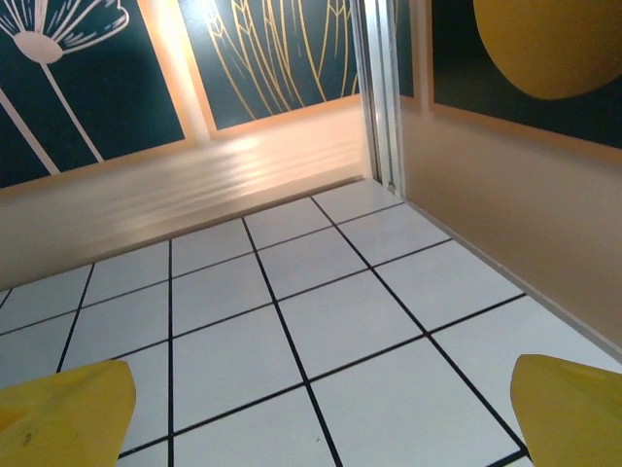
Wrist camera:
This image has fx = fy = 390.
### does the spot at pixel (214, 205) sit further than 40 centimetres away from the lens
Write 1 for yes and 0 for no.
1

### How much further from the camera does the spot at pixel (204, 261) appear to be than the spot at pixel (523, 351)? Give it in cm.
Approx. 18.1 centimetres

### depth from camera for the spot at pixel (455, 385)
Give it in cm.
Approx. 25.6 centimetres

### Find the distance between the spot at pixel (61, 291) and the camera. Give it in cm.
Approx. 45.0 centimetres

### Estimate depth: the spot at pixel (80, 188). Give it in cm.
Approx. 48.9 centimetres

### Between the spot at pixel (455, 385) and the spot at pixel (214, 205), how far is it? Give it in cm.
Approx. 40.6 centimetres

